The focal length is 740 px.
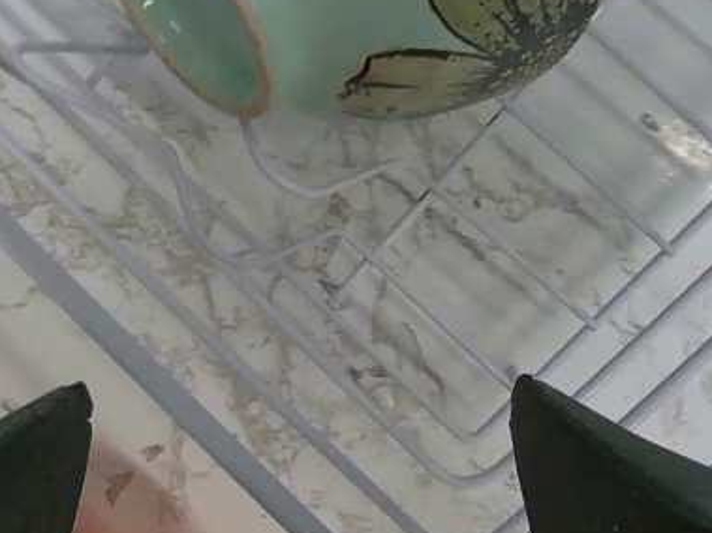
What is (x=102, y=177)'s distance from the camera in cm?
26.6

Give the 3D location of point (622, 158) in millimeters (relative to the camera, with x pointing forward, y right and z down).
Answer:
(237, 83, -34)

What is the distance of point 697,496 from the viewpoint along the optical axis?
0.290ft

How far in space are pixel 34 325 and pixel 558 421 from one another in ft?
0.710

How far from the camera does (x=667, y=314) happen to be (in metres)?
0.236

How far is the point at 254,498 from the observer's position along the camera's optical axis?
10.30 inches

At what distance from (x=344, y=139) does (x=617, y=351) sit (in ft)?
0.370

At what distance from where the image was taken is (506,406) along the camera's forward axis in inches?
9.70

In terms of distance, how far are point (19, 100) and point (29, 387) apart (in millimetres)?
109

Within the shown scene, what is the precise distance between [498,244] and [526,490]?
116 millimetres

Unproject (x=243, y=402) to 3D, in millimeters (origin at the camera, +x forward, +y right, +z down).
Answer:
(261, -41, 49)

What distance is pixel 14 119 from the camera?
270 millimetres

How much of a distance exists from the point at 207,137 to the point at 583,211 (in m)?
0.128

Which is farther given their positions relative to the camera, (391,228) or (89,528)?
(89,528)

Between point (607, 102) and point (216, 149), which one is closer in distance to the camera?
point (607, 102)

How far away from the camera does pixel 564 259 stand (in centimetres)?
24.2

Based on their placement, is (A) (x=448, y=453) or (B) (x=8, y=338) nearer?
(A) (x=448, y=453)

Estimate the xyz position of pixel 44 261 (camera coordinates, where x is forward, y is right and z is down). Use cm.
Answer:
(27.0, -11.7, -0.2)

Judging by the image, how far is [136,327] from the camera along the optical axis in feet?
0.874

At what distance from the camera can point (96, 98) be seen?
26.4cm

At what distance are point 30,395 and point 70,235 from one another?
64 millimetres
